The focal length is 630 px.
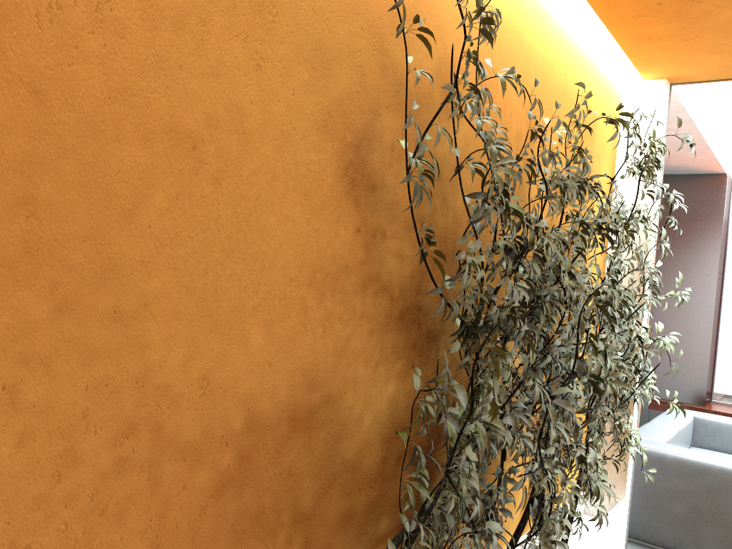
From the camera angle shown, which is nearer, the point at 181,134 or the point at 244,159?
the point at 181,134

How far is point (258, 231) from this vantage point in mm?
1530

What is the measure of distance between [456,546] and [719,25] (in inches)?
111

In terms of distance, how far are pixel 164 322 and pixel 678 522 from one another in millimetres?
3995

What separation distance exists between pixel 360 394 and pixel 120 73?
114 centimetres

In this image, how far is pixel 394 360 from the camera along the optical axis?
2.07 m

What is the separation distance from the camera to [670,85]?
396 cm

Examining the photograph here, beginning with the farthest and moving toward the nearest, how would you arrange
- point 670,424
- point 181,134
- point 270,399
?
1. point 670,424
2. point 270,399
3. point 181,134

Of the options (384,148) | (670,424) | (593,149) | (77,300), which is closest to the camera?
(77,300)

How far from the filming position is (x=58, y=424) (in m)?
1.16

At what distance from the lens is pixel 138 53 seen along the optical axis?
4.04 feet

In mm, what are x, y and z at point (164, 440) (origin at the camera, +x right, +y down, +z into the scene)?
(-430, 355, 1355)

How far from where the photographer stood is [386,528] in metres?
2.12

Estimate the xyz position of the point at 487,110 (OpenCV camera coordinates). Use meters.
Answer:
(0.42, -0.57, 2.20)

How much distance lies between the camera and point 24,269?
3.57 ft

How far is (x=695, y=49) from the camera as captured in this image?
3395 millimetres

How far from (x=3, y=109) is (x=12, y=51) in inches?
3.8

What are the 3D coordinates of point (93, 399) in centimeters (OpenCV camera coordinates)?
(-52, 24, 121)

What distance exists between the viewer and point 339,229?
1.79m

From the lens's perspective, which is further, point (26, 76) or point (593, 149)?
point (593, 149)

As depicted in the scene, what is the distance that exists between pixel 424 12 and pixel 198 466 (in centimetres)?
153

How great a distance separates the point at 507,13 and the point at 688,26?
117cm

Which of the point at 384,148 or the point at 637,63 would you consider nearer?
the point at 384,148
